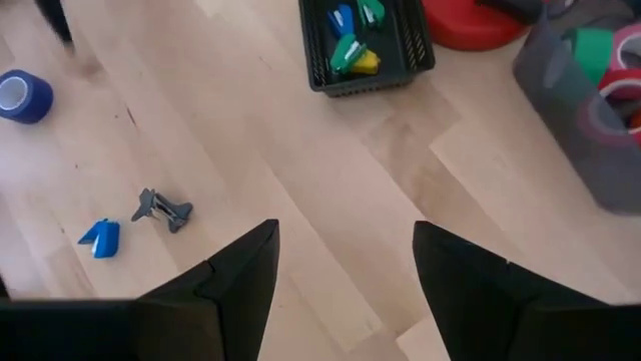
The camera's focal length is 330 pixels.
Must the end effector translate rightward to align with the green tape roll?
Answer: yes
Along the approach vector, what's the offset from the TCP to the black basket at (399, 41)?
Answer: The black basket at (399, 41) is 283 mm ahead.
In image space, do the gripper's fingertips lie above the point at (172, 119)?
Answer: No.
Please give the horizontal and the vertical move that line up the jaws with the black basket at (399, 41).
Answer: Shift 75 mm right and 71 mm up.
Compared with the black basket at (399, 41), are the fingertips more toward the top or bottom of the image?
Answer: The fingertips are closer to the bottom edge than the black basket at (399, 41).
